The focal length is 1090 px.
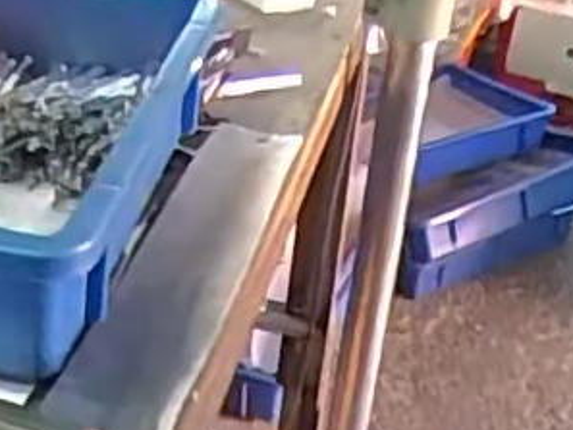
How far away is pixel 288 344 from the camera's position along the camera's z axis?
1.355 meters

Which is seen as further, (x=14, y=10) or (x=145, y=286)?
(x=14, y=10)

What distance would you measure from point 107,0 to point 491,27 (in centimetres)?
219.5

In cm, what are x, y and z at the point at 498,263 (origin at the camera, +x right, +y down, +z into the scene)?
(37.8, 8.5, 198.0)

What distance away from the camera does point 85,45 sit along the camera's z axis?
658 millimetres

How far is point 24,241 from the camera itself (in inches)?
15.27

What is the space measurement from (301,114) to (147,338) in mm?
304

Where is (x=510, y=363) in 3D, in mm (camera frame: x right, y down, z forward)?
(341, 226, 1707)

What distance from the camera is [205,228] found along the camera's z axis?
0.568 m

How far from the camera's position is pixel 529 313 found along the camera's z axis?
1898 millimetres

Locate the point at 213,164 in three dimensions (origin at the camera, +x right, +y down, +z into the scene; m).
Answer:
(-0.042, -0.029, 0.627)

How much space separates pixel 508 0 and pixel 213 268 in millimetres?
2331

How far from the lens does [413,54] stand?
88.9 centimetres

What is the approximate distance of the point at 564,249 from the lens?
2123 millimetres

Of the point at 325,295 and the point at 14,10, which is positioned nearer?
the point at 14,10

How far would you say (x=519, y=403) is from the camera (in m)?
1.595

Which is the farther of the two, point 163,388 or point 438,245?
point 438,245

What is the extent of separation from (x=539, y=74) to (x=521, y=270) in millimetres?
654

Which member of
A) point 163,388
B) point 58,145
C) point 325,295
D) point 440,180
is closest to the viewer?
point 163,388

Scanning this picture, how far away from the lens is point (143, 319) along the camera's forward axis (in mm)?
475

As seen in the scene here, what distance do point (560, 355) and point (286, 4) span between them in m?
0.993

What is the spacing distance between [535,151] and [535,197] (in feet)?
0.782

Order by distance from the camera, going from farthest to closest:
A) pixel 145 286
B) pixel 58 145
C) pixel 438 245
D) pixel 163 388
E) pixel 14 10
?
1. pixel 438 245
2. pixel 14 10
3. pixel 58 145
4. pixel 145 286
5. pixel 163 388
